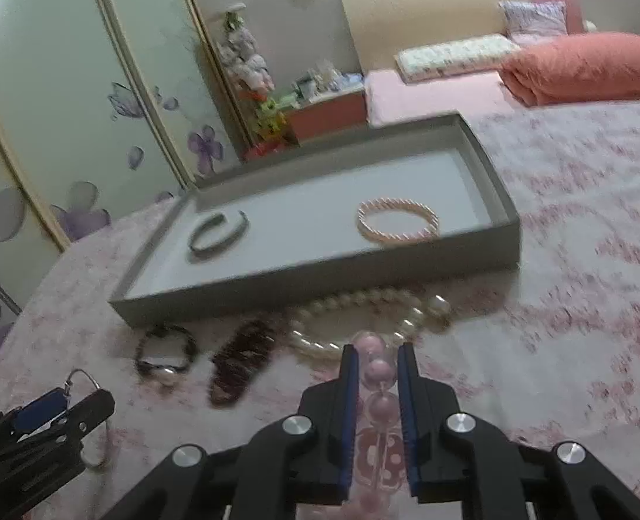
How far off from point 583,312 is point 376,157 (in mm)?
266

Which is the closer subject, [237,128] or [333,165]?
[333,165]

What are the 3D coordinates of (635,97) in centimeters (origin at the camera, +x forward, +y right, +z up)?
(76.9, 103.0, 57.6)

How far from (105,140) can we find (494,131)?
1.405 meters

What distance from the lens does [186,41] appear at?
1775mm

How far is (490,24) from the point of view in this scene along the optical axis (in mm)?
1654

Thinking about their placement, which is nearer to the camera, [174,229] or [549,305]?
[549,305]

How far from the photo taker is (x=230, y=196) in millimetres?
424

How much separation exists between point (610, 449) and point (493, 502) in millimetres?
116

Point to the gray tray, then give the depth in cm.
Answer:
[320, 289], 23.2 cm

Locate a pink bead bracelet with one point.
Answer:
[379,401]

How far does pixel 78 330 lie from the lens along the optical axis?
34.6 cm

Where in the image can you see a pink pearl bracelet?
(397,220)

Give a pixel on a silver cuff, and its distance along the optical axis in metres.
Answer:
(218, 232), 0.373 metres

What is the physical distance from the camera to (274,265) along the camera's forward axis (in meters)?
0.292

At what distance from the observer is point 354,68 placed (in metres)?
2.050

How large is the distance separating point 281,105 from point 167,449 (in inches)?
84.09

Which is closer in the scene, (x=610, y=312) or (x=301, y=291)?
(x=610, y=312)

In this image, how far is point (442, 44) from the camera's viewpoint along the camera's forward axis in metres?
1.771

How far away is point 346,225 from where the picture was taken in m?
0.298

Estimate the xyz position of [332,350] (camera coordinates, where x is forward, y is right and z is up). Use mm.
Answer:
(201, 6, -51)
